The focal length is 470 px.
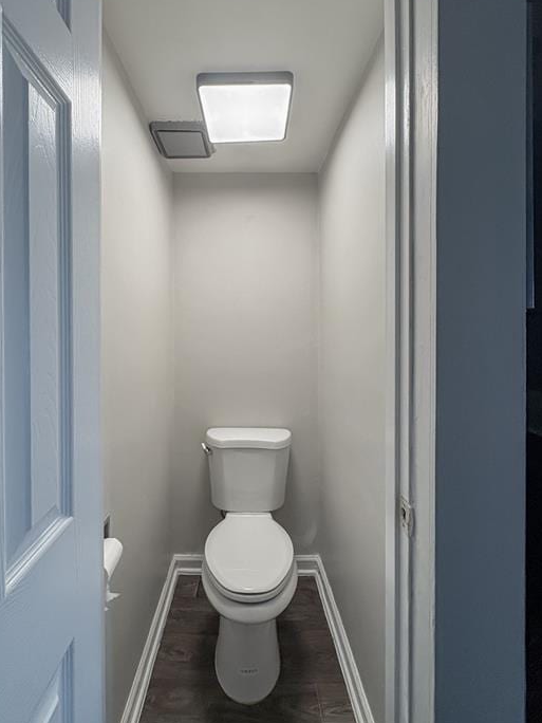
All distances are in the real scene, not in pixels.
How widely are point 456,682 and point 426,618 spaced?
97mm

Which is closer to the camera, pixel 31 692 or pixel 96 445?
pixel 31 692

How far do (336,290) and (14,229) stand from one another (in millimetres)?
1791

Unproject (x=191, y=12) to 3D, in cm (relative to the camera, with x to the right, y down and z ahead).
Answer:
(-23, -103, 136)

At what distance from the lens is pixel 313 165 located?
2532 millimetres

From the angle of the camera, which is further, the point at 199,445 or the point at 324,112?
the point at 199,445

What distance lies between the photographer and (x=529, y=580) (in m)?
1.38

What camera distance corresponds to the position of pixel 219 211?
2.60m

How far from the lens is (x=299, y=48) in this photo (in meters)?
1.53

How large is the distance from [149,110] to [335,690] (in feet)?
7.82

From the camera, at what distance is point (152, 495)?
6.70 ft

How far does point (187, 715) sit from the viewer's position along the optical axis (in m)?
1.62

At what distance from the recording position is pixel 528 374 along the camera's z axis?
1.45m

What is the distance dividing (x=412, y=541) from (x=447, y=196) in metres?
0.56

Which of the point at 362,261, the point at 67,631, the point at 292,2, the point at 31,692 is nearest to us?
the point at 31,692

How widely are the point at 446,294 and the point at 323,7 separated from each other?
113cm

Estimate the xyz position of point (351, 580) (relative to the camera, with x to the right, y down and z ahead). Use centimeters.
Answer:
(31, 86, 184)

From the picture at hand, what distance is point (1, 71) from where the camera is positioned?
46 cm

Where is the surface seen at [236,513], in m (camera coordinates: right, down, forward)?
(-0.18, 0.77, 2.36)

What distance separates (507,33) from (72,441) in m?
0.88

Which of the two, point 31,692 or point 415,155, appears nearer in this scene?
point 31,692

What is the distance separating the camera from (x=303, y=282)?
2.64m

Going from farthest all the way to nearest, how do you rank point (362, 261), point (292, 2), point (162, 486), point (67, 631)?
point (162, 486), point (362, 261), point (292, 2), point (67, 631)
